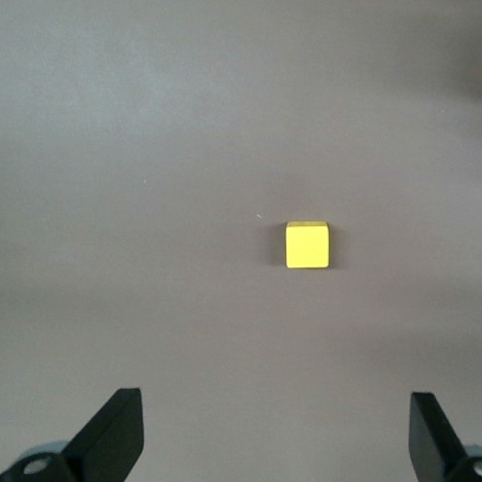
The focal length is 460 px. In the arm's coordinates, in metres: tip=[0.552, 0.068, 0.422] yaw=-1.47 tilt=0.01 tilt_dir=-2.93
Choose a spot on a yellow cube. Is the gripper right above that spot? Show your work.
Yellow cube: pixel (305, 236)
Going straight down, the gripper lands at: (297, 247)
Offset right in the picture ≈ 0.010 m
Offset up in the picture ≈ 0.013 m
Picture right, in the arm's axes = (cos(yaw), sin(yaw)) = (cos(-1.47), sin(-1.47)) = (0.101, -0.995)
Picture up, in the arm's axes = (-sin(yaw), cos(yaw)) = (0.995, 0.101)
Move = offset right * picture right + offset up * picture up = 0.010 * (0.101, -0.995) + 0.013 * (0.995, 0.101) = (0.014, -0.009) m
New position = tip + move = (0.552, 0.068) + (0.014, -0.009) = (0.566, 0.059) m
Length of the move = sqrt(0.014^2 + (-0.009)^2) = 0.017 m
Lined up (within 0.02 m)? 0.017 < 0.02, so yes
